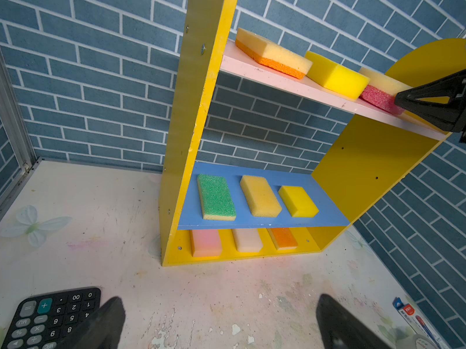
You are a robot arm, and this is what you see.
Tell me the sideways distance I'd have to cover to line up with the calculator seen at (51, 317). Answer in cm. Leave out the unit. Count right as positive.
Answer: -27.3
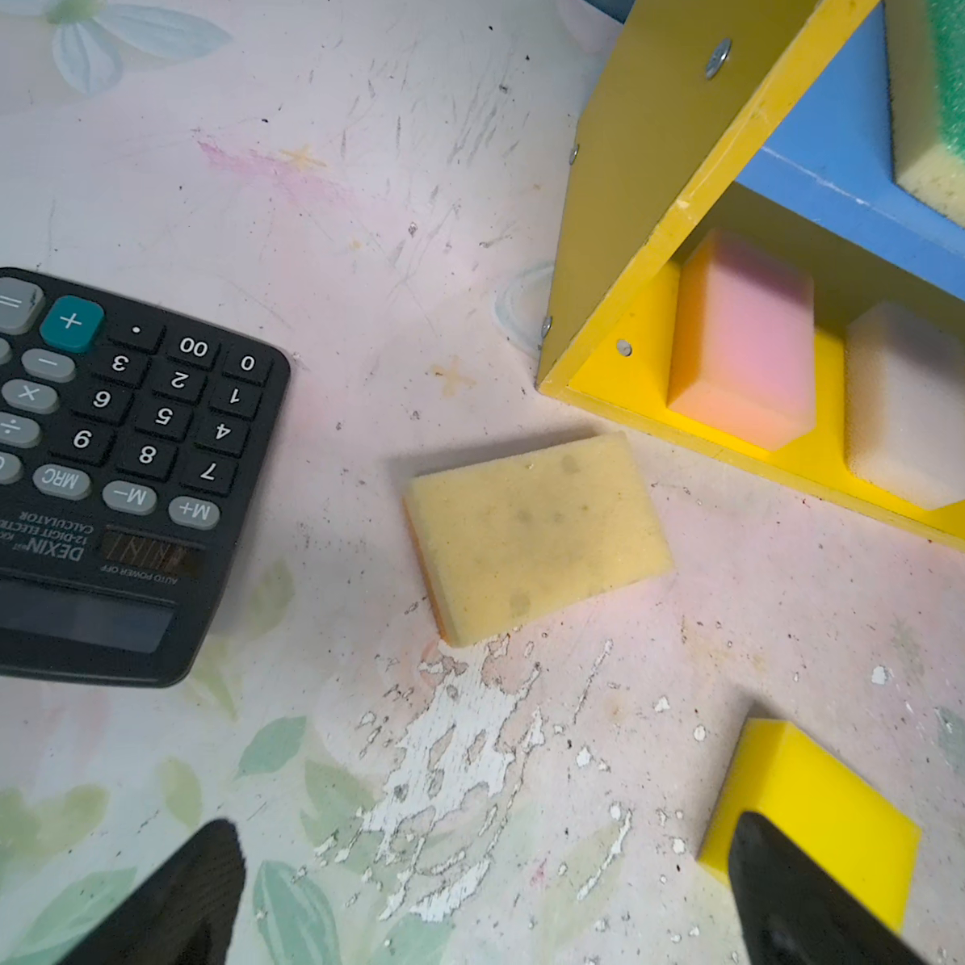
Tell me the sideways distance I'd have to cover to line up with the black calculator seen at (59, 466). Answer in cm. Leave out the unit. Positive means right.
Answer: -14.6
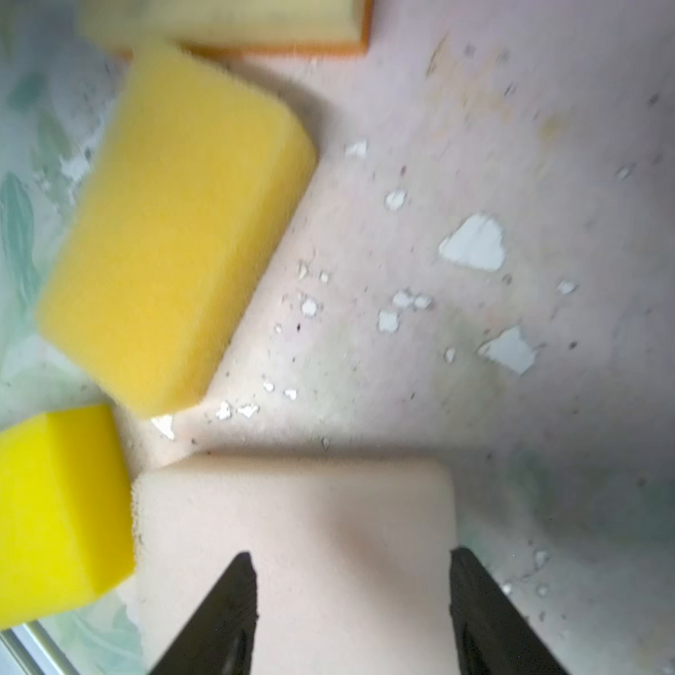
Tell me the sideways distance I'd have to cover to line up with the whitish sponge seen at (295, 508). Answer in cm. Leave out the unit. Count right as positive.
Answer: -1.5
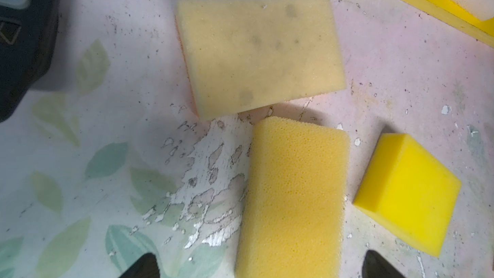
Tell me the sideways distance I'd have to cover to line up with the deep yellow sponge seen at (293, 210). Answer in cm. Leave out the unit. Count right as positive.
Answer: 2.5
